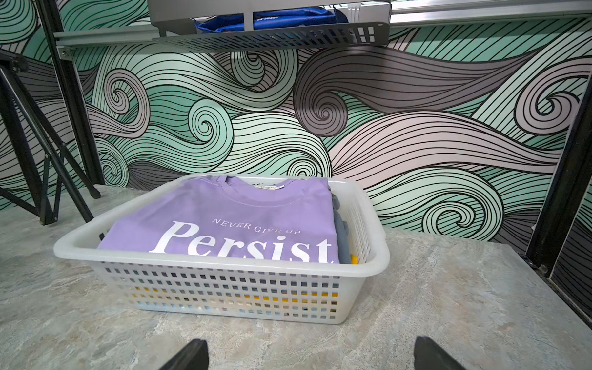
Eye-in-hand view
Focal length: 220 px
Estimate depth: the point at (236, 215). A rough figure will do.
0.33 meters.
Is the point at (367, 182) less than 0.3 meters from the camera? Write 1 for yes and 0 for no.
0
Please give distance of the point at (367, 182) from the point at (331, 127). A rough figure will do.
0.14 meters.
